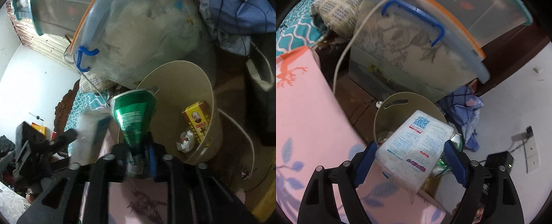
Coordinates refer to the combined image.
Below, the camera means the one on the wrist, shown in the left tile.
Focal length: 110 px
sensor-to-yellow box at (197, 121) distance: 243 millimetres.
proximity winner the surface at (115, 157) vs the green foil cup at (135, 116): The surface at (115, 157).
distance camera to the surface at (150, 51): 228 millimetres.
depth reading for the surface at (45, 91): 1825 millimetres.
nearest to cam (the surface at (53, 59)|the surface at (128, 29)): The surface at (128, 29).
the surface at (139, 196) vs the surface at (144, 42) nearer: The surface at (139, 196).
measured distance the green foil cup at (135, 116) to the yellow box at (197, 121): 199 millimetres.
